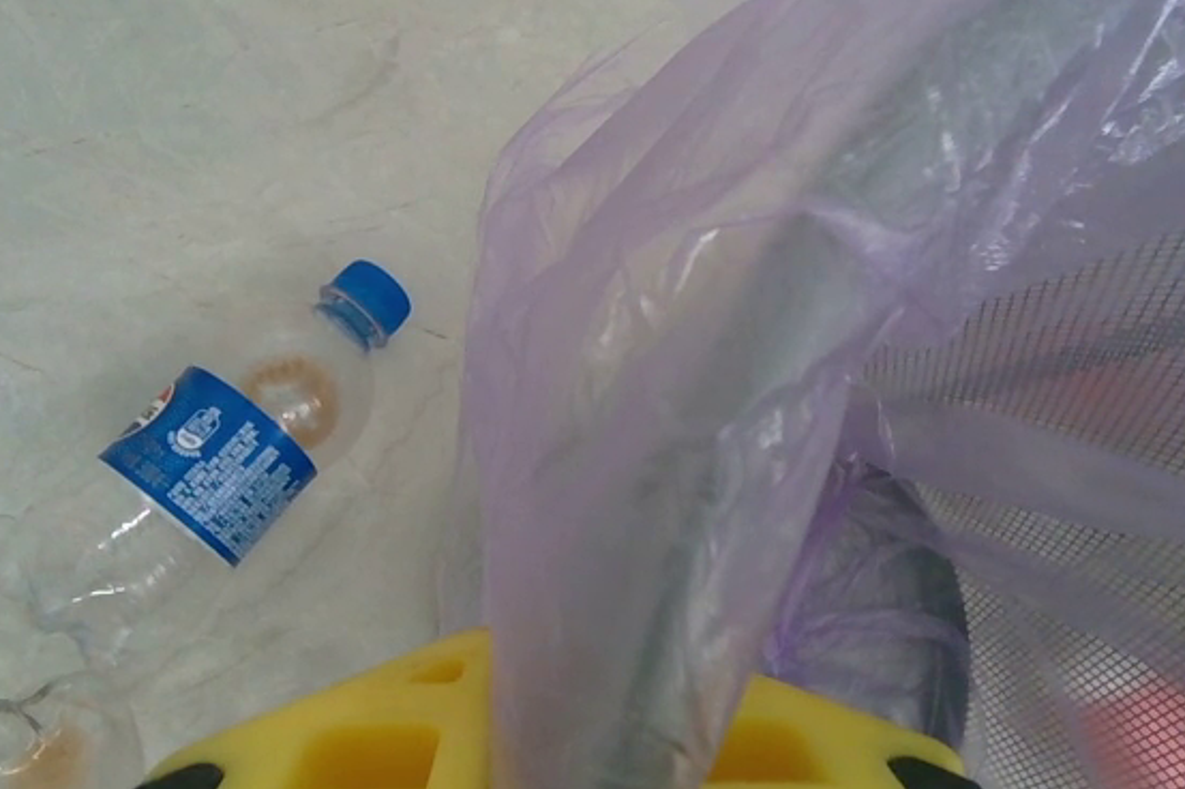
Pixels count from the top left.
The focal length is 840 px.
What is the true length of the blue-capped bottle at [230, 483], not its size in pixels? 168mm
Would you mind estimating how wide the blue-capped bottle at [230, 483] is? 56mm
